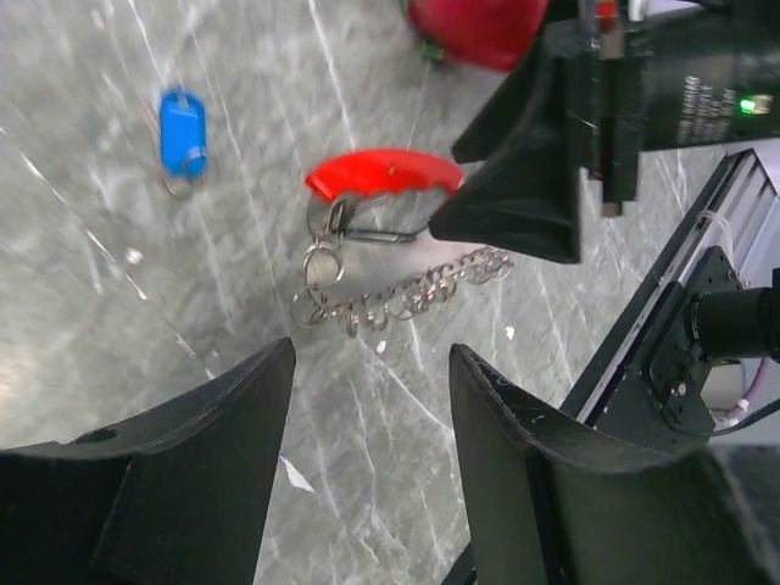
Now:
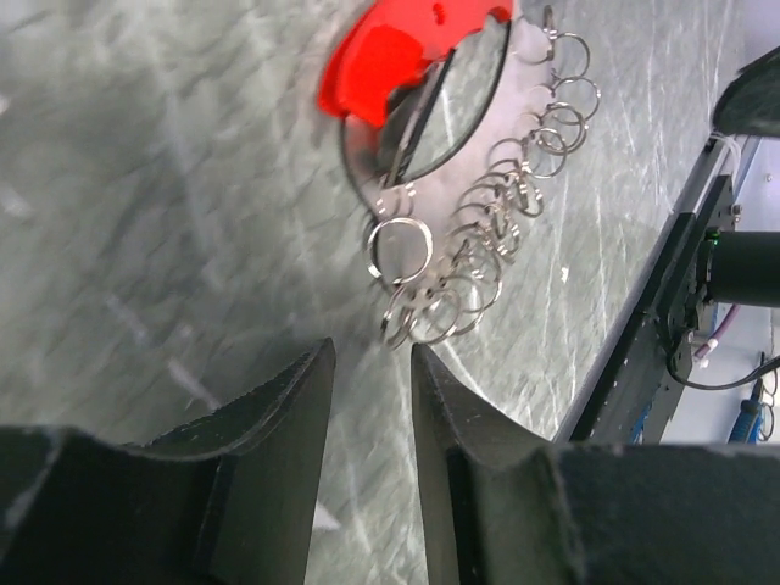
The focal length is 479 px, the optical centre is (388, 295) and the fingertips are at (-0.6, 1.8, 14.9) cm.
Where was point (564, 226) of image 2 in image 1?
[504, 296]
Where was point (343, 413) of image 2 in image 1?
[311, 412]
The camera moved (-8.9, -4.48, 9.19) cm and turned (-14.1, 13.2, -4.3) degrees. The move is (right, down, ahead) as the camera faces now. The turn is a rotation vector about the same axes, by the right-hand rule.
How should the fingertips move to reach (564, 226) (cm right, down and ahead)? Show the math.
Match in image 1: (504, 296)
Lens distortion: small
Corrected for the turn = (504, 296) rotated by (14.1, -13.2, 4.3) degrees = (397, 182)
Disparity in x = 397 − 564 = -167 px
Pixels from centre = 397 − 388 = 9 px
Depth = (focal length × move right − pixels from centre × move ahead) / disparity = (479 × (-8.9) − 9 × 9.19) / (-167) = (-4263.1 − 82.71) / (-167) = -4345.81 / (-167) = 26.0 cm
Right of the camera = (x − centre x) × depth / focal length = (564 − 388) × 26.0 / 479 = 9.6 cm
Down from the camera = (y − centre y) × depth / focal length = (226 − 295) × 26.0 / 479 = -3.7 cm
From the fingertips = (right, down, depth) − fingertips = (9.6, -3.7, 26.0) − (-0.6, 1.8, 14.9) = (10.2, -5.5, 11.1) cm
Between the fingers? no
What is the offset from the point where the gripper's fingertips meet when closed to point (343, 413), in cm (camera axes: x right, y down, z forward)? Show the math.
Match in image 1: (311, 412)
Lens distortion: small
Corrected for the turn = (311, 412) rotated by (14.1, -13.2, 4.3) degrees = (190, 285)
Disparity in x = 190 − 343 = -153 px
Pixels from centre = 190 − 388 = -198 px
Depth = (focal length × move right − pixels from centre × move ahead) / disparity = (479 × (-8.9) − (-198) × 9.19) / (-153) = (-4263.1 − (-1819.62)) / (-153) = -2443.48 / (-153) = 16.0 cm
Right of the camera = (x − centre x) × depth / focal length = (343 − 388) × 16.0 / 479 = -1.5 cm
Down from the camera = (y − centre y) × depth / focal length = (413 − 295) × 16.0 / 479 = 3.9 cm
From the fingertips = (right, down, depth) − fingertips = (-1.5, 3.9, 16.0) − (-0.6, 1.8, 14.9) = (-0.9, 2.1, 1.1) cm
Between the fingers? no
